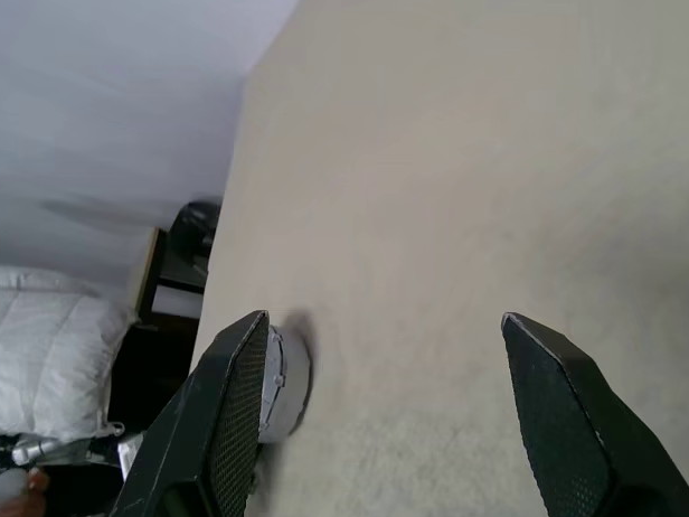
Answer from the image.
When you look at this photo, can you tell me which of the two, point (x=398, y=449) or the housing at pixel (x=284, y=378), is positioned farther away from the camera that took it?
the housing at pixel (x=284, y=378)

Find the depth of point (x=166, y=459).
approximately 6.3 cm

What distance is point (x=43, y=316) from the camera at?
approximately 93.9 cm

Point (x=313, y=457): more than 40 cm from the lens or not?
no

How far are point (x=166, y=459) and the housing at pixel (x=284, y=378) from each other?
approximately 26.6 cm

